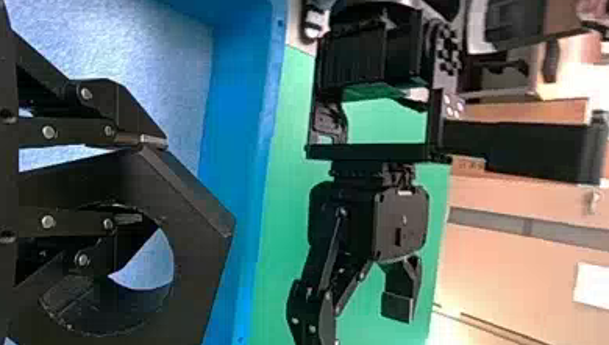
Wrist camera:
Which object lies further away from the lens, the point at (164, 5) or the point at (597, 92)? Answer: the point at (597, 92)
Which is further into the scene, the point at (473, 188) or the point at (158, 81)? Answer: the point at (473, 188)
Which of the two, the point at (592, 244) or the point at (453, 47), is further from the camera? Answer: the point at (592, 244)
